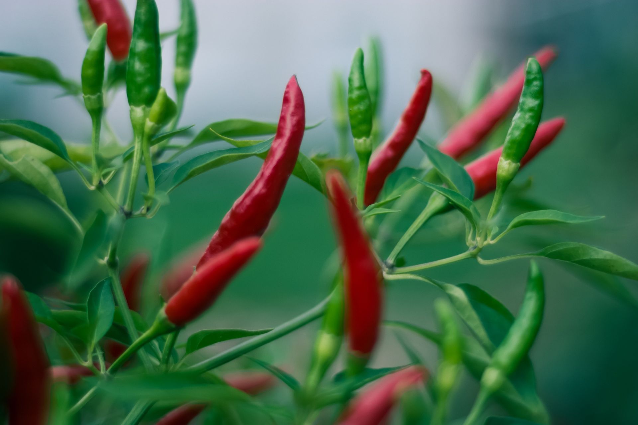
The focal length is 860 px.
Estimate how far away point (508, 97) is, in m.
0.31
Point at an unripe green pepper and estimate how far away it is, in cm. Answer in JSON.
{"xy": [520, 131], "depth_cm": 23.0}
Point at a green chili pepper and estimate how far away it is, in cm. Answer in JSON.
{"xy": [359, 120], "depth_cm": 24.6}
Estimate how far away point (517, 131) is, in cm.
23.1
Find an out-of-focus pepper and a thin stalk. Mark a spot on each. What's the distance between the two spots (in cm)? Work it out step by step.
Out-of-focus pepper: pixel (357, 276), depth ≈ 19.4 cm
Thin stalk: pixel (261, 339), depth ≈ 23.2 cm
Difference in the image plane ≈ 3.1 cm
Depth difference = 23.2 − 19.4 = 3.8 cm
Total distance = √(difference in the image plane² + depth difference²) = √(3.1² + 3.8²) = 4.9 cm
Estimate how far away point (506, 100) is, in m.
0.31
